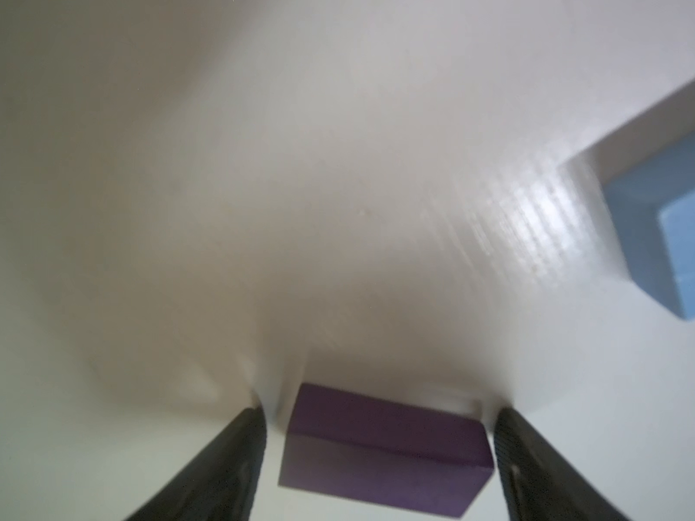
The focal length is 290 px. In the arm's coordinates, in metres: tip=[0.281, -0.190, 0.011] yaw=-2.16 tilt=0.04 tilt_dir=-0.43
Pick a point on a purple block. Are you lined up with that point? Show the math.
Purple block: pixel (368, 449)
Spot straight below the gripper: (381, 424)
Error right in the picture: about -0.003 m
Error up in the picture: about 0.010 m (as if seen from straight overhead; perspective puts the point's pixel below the landing spot)
Picture right, in the arm's axes = (cos(yaw), sin(yaw)) = (cos(-2.16), sin(-2.16)) = (-0.556, -0.831)
Picture up, in the arm's axes = (-sin(yaw), cos(yaw)) = (0.831, -0.556)
Move = error right * picture right + error up * picture up = -0.003 * (-0.556, -0.831) + 0.010 * (0.831, -0.556) = (0.010, -0.003) m
Target = tip + move = (0.281, -0.190) + (0.010, -0.003) = (0.291, -0.193) m
Distance to move = sqrt(0.010^2 + (-0.003)^2) = 0.010 m
Lined up (within 0.02 m)? 0.010 < 0.02, so yes
